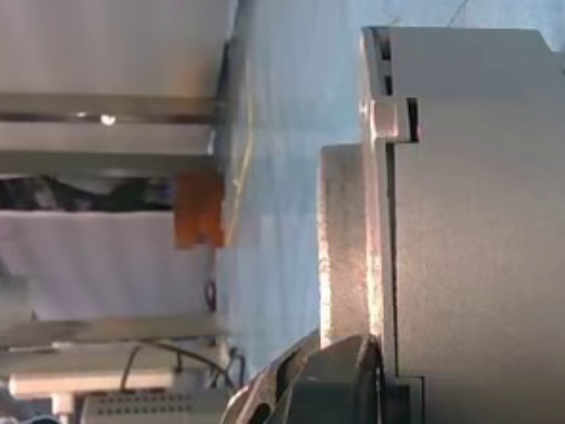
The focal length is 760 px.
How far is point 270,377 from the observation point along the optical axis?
0.16m

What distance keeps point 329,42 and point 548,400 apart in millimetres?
324

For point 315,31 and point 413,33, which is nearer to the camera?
point 413,33

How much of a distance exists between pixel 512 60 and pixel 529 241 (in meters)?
0.03

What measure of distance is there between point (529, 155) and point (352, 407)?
0.127 ft

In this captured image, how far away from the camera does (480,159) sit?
0.300 feet

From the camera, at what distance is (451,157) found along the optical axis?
92 mm

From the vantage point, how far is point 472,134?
9.3 centimetres

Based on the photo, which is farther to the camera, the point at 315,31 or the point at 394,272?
the point at 315,31

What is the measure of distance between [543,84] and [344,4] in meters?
0.27

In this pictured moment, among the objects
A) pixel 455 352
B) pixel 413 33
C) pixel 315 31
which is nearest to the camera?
pixel 455 352

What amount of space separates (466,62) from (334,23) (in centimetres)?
28.3

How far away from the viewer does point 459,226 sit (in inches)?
3.49

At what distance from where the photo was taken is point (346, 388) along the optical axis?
0.08 meters

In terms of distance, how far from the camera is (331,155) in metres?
0.11

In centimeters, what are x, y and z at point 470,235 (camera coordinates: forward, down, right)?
(8.8, 0.3, 2.2)

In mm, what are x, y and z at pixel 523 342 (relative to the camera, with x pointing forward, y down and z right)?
(84, 15, 28)

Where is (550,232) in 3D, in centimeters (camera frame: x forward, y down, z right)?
(8.6, 0.2, 3.2)

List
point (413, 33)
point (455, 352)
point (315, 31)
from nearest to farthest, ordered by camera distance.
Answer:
1. point (455, 352)
2. point (413, 33)
3. point (315, 31)

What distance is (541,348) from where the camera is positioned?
0.08 meters

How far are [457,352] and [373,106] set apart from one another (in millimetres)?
33

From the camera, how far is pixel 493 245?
3.43 inches
